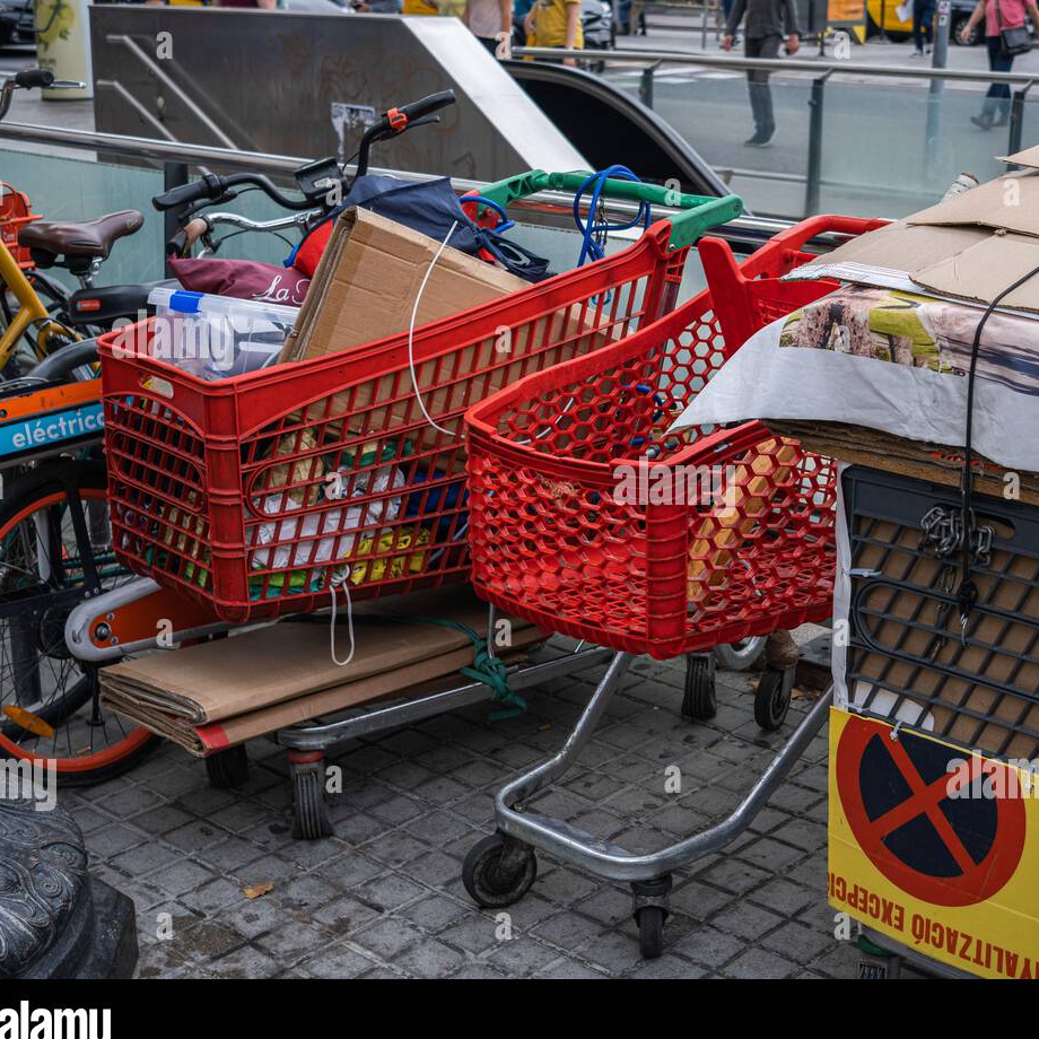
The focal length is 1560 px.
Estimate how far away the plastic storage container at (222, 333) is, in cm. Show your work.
Edges: (147, 303), (294, 325)
Real size ≈ 39.3 cm
Size in the image = √((294 - 147)² + (325 - 303)²) = 149 px
Distance = focal length · real size / size in the image = 1560 · 39.3 / 149 = 411.5 cm
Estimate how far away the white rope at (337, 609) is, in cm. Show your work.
Edges: (343, 568), (343, 667)
Real size ≈ 25.0 cm
Size in the image = 667 - 568 = 99 px
Distance = focal length · real size / size in the image = 1560 · 25.0 / 99 = 393.9 cm
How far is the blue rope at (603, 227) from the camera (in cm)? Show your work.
Edges: (604, 169), (604, 257)
Real size ≈ 26.2 cm
Size in the image = 257 - 169 = 88 px
Distance = focal length · real size / size in the image = 1560 · 26.2 / 88 = 464.5 cm
